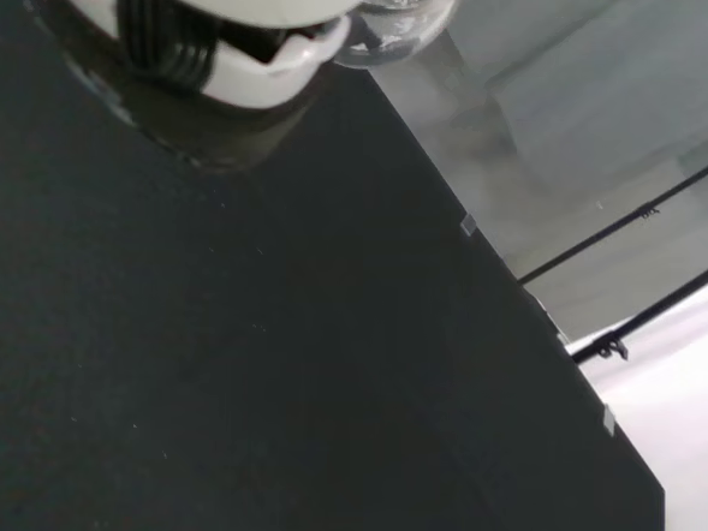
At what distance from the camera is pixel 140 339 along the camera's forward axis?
399 mm

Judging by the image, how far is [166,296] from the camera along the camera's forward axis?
0.429m

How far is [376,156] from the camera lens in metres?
0.725

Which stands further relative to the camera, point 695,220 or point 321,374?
point 695,220

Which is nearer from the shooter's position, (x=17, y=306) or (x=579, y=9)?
(x=17, y=306)

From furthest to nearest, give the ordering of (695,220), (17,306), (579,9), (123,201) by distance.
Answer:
(695,220), (579,9), (123,201), (17,306)

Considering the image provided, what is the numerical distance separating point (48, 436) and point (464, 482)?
0.329 meters

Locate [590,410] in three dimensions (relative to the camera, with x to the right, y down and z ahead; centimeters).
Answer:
(26.2, 16.1, 81.2)

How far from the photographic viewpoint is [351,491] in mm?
464

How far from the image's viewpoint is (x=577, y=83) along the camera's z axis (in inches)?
45.77

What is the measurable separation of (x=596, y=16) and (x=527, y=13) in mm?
102

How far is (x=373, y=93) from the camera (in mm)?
792

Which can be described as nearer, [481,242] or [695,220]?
[481,242]

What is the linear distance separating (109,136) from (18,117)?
0.058 meters

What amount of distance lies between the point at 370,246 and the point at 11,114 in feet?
1.006

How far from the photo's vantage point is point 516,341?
2.479 feet

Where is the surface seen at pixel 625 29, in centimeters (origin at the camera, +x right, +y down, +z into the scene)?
(40.4, -35.2, 109.7)

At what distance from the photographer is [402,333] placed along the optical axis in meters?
0.600

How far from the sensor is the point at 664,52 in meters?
1.099

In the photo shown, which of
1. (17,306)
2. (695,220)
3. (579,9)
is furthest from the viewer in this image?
(695,220)

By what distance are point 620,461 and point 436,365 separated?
0.321 metres

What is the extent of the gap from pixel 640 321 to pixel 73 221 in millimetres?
912

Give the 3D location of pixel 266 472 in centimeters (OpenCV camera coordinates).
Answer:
(-5.0, 11.8, 41.9)
